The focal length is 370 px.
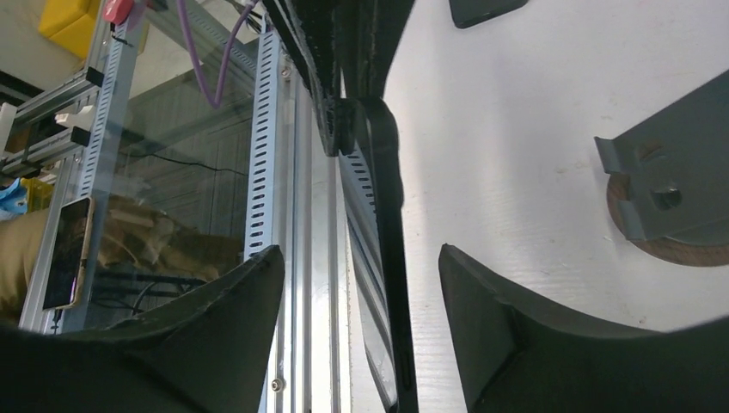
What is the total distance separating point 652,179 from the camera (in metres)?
0.211

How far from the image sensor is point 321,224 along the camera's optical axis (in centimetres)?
37.3

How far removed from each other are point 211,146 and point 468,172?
1.539 metres

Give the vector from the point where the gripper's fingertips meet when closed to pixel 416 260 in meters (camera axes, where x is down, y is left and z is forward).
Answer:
(0.025, -0.045, 0.166)

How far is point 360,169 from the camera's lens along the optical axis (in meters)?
0.122

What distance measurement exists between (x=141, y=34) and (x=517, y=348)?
86.3 cm

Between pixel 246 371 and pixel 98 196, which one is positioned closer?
pixel 246 371

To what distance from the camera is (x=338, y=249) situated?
14.06 inches

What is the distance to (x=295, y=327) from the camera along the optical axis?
35.4 cm

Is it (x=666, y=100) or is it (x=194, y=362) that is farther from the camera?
(x=666, y=100)

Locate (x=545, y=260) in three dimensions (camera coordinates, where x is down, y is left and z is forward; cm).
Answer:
(3.7, -13.3, 27.2)

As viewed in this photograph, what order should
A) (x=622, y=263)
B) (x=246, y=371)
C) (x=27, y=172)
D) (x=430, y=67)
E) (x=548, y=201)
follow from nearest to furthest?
(x=246, y=371)
(x=622, y=263)
(x=548, y=201)
(x=430, y=67)
(x=27, y=172)

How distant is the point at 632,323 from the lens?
0.239 m

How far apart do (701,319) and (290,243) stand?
1.066ft

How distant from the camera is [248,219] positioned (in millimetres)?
419

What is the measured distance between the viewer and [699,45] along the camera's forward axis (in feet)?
0.875

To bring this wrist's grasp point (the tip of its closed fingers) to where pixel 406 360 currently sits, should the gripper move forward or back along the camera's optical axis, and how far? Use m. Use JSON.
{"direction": "back", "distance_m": 0.019}

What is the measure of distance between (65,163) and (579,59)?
0.793 m

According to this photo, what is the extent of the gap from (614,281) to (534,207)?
0.073 meters

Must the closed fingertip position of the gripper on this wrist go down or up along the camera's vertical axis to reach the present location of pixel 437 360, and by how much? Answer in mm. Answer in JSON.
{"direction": "down", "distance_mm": 98}

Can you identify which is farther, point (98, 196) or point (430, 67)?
point (98, 196)

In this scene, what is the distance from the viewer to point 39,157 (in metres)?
0.665

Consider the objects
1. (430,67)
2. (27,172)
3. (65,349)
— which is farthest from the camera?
(27,172)

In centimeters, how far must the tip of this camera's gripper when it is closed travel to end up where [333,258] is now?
21.2

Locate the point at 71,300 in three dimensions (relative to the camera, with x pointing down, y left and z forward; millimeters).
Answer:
(125, 403, 505)

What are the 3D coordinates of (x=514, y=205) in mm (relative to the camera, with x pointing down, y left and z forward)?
(-4, -118, 293)

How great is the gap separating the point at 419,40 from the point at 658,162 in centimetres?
25.1
